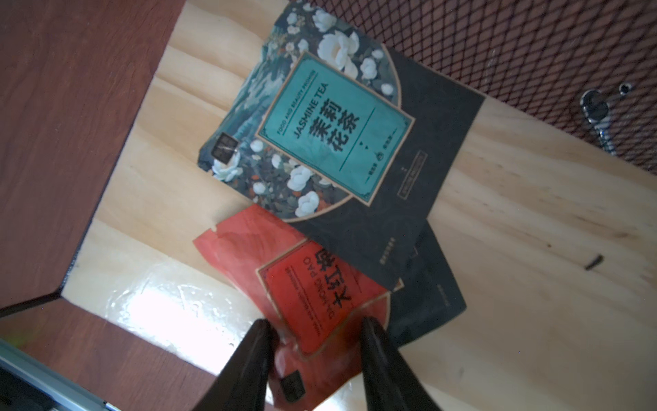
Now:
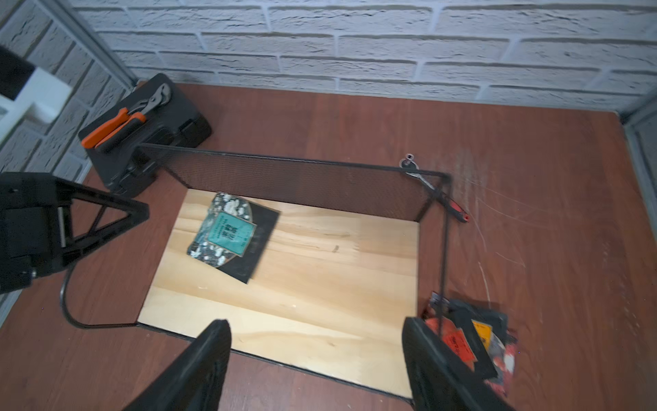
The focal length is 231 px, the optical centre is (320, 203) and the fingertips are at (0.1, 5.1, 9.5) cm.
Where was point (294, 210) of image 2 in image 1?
[505, 124]
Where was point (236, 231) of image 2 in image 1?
[353, 126]
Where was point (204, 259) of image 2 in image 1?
[253, 191]
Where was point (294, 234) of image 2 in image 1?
[494, 193]
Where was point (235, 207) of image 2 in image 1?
[352, 55]
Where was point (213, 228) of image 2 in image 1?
[282, 102]
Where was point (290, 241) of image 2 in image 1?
[478, 208]
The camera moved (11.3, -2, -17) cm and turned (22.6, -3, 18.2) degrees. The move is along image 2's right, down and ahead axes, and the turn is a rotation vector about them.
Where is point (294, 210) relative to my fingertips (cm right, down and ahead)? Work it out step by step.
In image 1: (505, 124)
Lens distortion: small
Without the rotation = (505, 124) rotated by (-22.6, 3, -18.2) degrees = (488, 164)
Parallax in x = 488 − 294 = 194 px
Pixels from centre = 488 − 320 = 168 px
Depth = (focal length × move right − pixels from centre × move ahead) / parallax = (231 × 11.3 − 168 × (-17)) / 194 = (2610.3 − (-2856)) / 194 = 5466.3 / 194 = 28.2 cm
Right of the camera = (x − centre x) × depth / focal length = (294 − 320) × 28.2 / 231 = -3.2 cm
Down from the camera = (y − centre y) × depth / focal length = (210 − 203) × 28.2 / 231 = 0.9 cm
From the fingertips = (right, down, depth) − fingertips = (-3.2, 0.9, 28.2) − (0.1, 5.1, 9.5) = (-3.3, -4.2, 18.7) cm
Would the fingertips close on that exact spot? no
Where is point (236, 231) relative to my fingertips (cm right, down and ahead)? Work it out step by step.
In image 1: (353, 126)
Lens distortion: small
Without the rotation = (353, 126) rotated by (-22.6, 3, -18.2) degrees = (353, 210)
Parallax in x = 353 − 236 = 117 px
Pixels from centre = 353 − 320 = 33 px
Depth = (focal length × move right − pixels from centre × move ahead) / parallax = (231 × 11.3 − 33 × (-17)) / 117 = (2610.3 − (-561)) / 117 = 3171.3 / 117 = 27.1 cm
Right of the camera ≈ -9.9 cm
Down from the camera ≈ 3.1 cm
From the fingertips = (right, down, depth) − fingertips = (-9.9, 3.1, 27.1) − (0.1, 5.1, 9.5) = (-10.0, -2.0, 17.6) cm
Would the fingertips close on that exact spot? no
